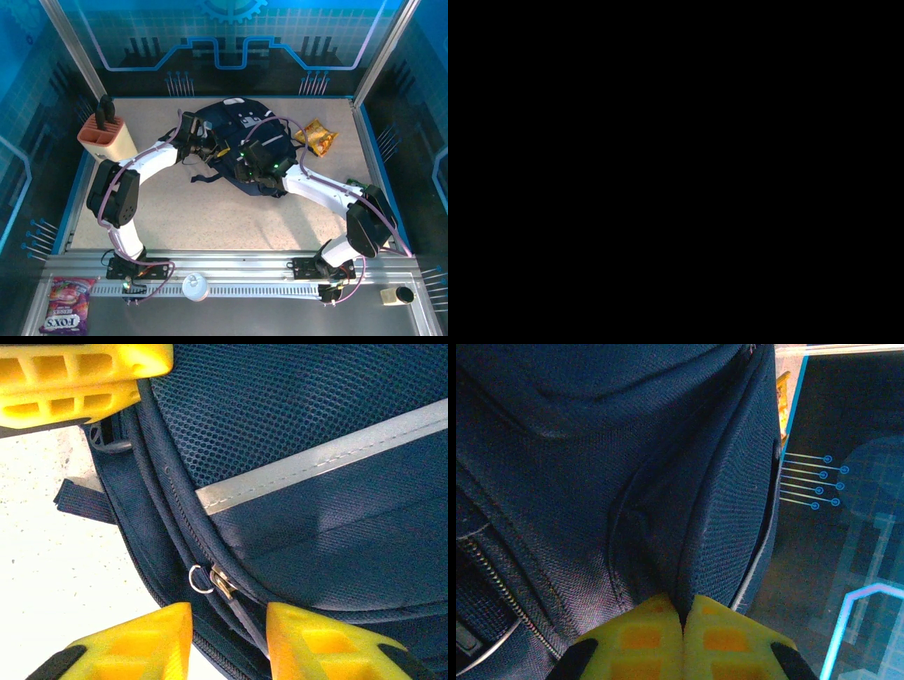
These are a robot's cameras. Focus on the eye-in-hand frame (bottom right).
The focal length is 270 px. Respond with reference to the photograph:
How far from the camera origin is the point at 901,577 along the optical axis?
55.8cm

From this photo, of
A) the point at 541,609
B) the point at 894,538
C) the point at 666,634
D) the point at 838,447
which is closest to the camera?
the point at 666,634

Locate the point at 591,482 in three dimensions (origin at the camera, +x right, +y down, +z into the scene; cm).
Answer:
(-2.9, -1.0, 9.0)

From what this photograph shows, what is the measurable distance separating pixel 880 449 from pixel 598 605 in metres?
0.678

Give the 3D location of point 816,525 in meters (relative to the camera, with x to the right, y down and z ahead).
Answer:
(0.324, 0.033, 0.642)

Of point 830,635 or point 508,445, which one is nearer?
point 508,445

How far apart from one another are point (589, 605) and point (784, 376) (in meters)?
0.445

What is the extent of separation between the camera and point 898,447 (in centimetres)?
55.8

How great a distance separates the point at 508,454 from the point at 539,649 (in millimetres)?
65

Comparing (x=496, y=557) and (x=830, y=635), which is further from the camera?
(x=830, y=635)

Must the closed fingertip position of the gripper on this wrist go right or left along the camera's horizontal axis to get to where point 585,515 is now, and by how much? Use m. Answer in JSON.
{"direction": "left", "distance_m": 0.033}

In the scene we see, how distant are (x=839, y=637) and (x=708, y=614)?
0.701 m

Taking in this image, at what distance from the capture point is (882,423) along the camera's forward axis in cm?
57.3

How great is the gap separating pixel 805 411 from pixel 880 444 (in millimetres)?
178

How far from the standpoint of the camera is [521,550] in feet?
0.253

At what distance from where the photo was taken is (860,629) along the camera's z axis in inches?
23.49

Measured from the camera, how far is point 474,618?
7.5 cm

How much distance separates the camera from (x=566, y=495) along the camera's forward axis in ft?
0.279

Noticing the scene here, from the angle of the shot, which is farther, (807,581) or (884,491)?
(807,581)

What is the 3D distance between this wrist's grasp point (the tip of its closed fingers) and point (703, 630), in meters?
0.026

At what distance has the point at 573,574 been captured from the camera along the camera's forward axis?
93mm

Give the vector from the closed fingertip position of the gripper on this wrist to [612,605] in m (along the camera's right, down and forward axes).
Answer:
(-0.028, 0.003, 0.015)

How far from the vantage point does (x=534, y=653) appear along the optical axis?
0.090m

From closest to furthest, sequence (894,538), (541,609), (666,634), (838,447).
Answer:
(666,634) < (541,609) < (894,538) < (838,447)

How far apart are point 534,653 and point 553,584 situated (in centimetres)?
2.5

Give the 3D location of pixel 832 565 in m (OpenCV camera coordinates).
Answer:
(0.353, 0.125, 0.626)

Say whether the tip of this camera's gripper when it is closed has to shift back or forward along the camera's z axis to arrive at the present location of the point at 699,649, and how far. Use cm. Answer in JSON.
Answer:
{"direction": "back", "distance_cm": 3.3}
